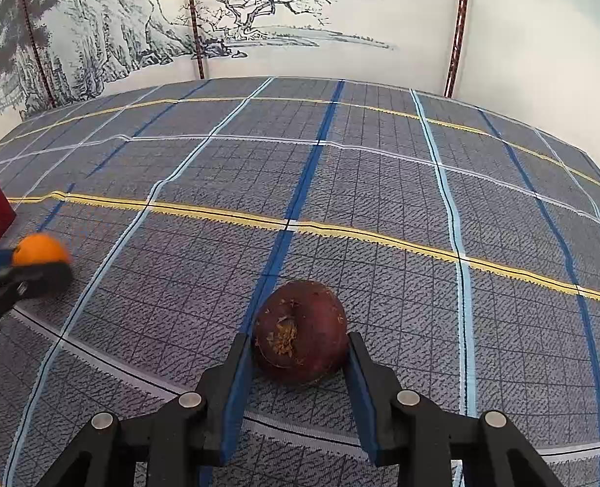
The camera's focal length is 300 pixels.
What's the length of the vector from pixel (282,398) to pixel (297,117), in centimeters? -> 26.4 cm
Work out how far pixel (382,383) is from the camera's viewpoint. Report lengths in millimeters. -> 82 mm
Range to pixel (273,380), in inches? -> 4.5 in
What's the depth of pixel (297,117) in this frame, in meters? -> 0.291 m
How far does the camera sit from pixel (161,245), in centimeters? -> 16.9 cm
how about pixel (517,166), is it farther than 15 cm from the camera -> yes
